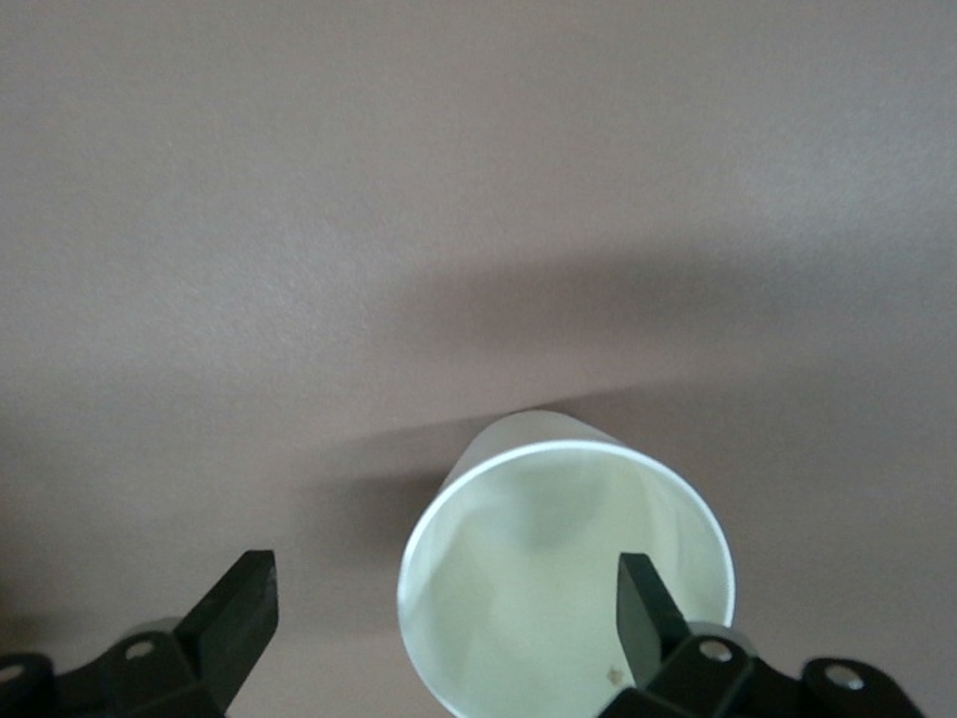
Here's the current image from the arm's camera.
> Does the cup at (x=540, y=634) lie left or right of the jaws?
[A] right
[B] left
[A] right
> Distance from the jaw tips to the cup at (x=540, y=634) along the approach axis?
0.3 in.
